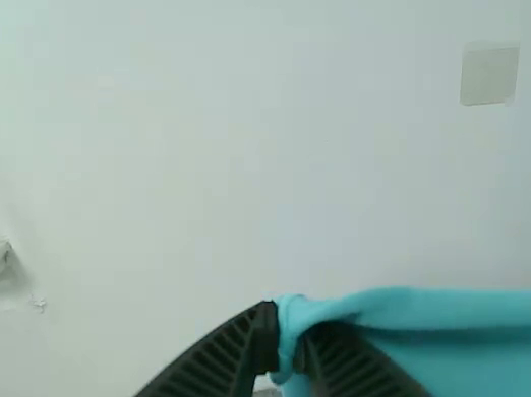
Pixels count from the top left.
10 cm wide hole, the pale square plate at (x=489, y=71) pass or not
Yes
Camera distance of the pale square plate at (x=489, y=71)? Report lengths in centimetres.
Its depth is about 48.0 cm.
